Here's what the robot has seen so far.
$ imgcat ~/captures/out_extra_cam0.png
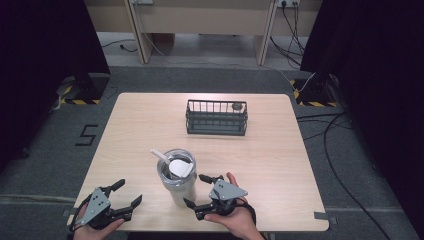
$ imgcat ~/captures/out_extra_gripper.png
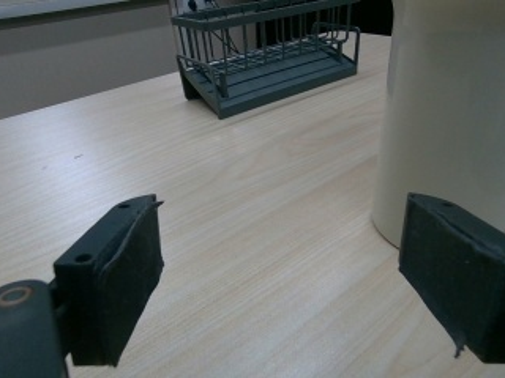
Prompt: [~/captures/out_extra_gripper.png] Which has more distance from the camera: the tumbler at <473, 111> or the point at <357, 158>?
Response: point at <357, 158>

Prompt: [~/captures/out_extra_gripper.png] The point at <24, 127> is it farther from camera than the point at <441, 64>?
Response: yes

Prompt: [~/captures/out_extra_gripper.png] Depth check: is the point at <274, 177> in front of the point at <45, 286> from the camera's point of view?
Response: no

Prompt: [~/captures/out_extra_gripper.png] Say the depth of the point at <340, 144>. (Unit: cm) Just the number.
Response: 32.7

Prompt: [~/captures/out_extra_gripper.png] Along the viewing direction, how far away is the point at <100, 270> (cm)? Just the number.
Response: 6.7

